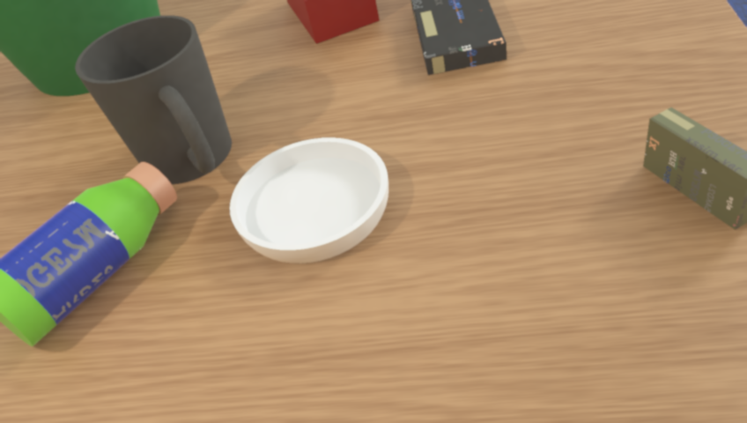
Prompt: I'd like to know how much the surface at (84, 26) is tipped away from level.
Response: around 81 deg

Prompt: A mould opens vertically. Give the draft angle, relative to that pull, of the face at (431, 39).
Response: around 90 deg

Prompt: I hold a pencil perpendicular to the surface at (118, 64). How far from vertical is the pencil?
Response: around 86 deg

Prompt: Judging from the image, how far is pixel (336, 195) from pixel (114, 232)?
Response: around 12.3 centimetres

